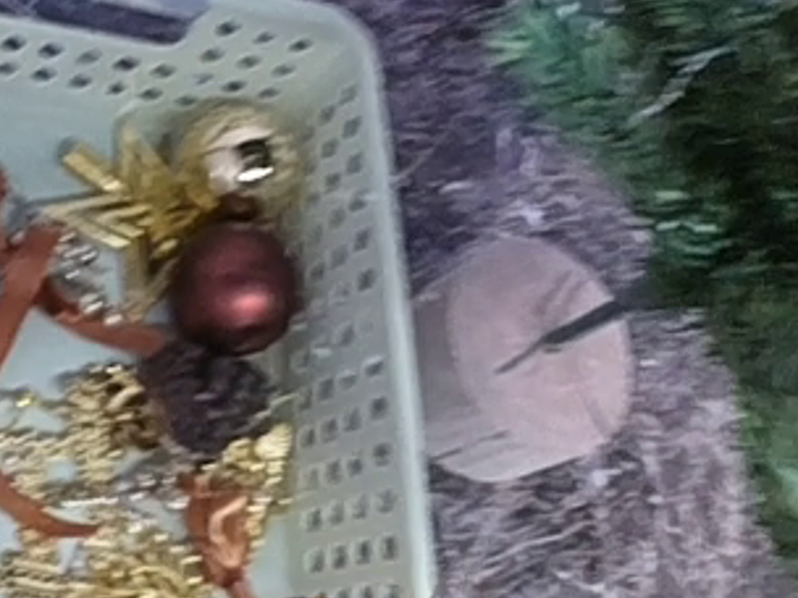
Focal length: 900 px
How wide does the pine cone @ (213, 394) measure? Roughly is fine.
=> The pine cone @ (213, 394): about 4 cm.
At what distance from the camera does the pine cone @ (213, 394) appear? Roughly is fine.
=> That's 30 cm.
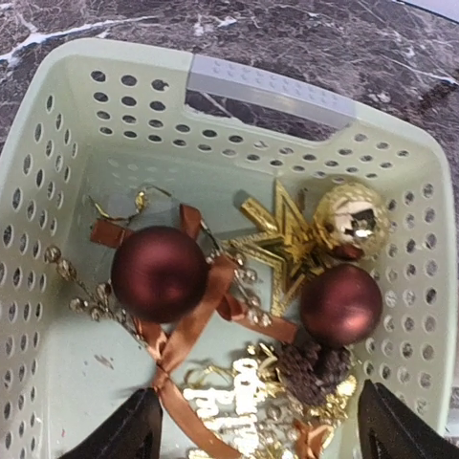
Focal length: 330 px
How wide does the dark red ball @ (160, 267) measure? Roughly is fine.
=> The dark red ball @ (160, 267): about 4 cm.
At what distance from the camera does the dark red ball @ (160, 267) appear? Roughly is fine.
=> That's 14 cm.
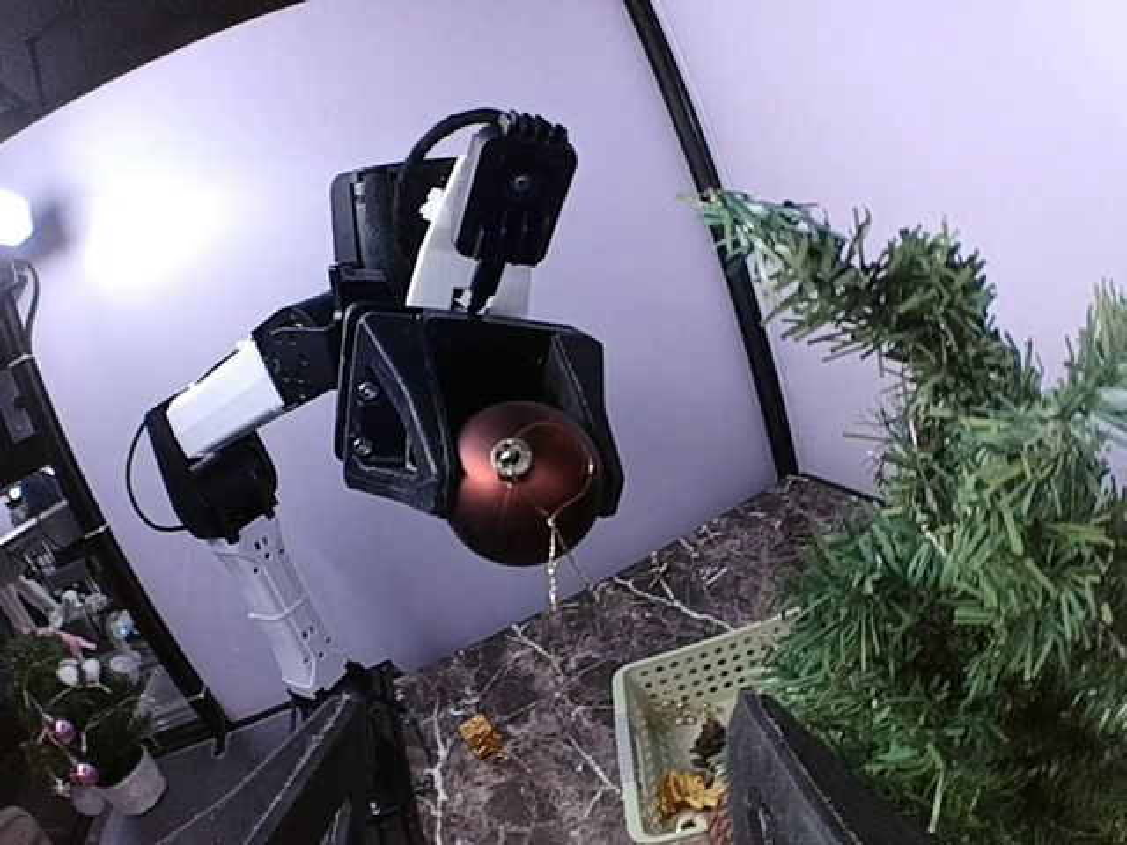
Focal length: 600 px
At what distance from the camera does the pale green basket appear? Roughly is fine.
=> That's 54 cm.
